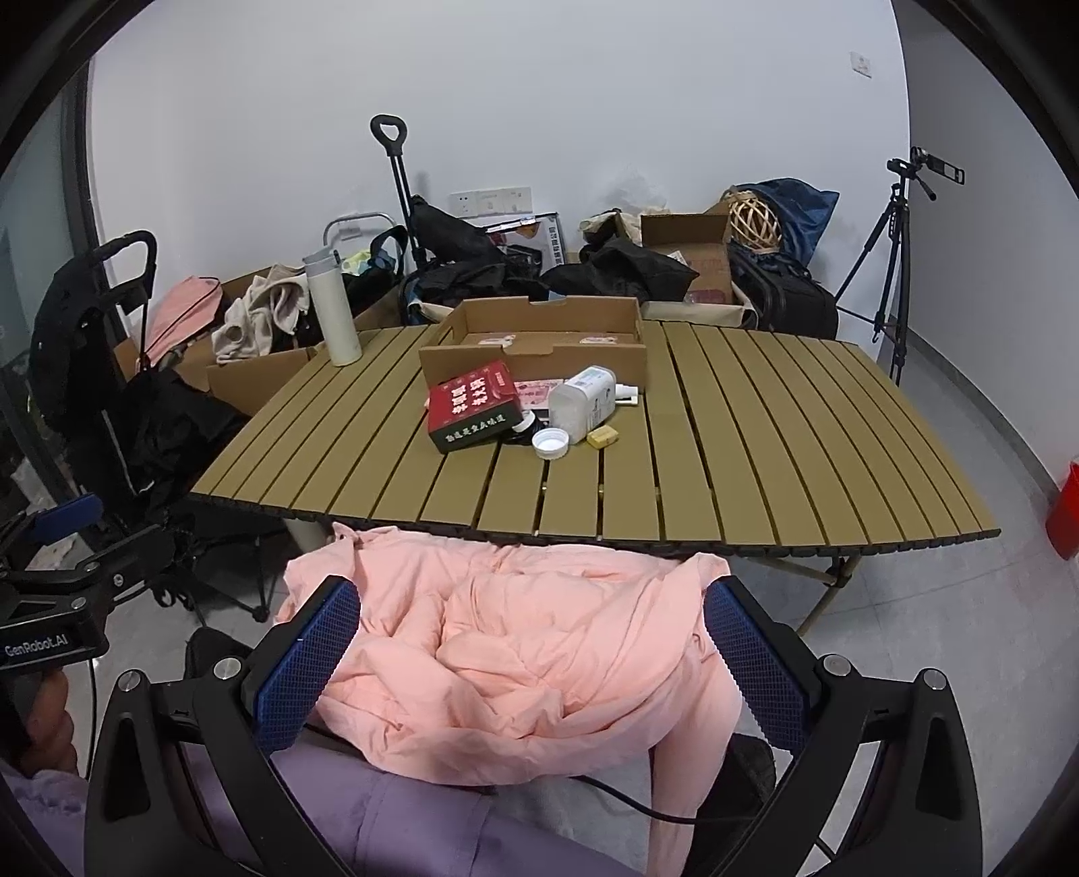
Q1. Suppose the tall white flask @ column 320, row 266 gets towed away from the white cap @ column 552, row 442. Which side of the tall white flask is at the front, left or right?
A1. Left

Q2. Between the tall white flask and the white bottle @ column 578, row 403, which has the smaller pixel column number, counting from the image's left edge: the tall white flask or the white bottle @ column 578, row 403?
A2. The tall white flask

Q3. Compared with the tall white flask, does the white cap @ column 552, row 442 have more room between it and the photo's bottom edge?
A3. No

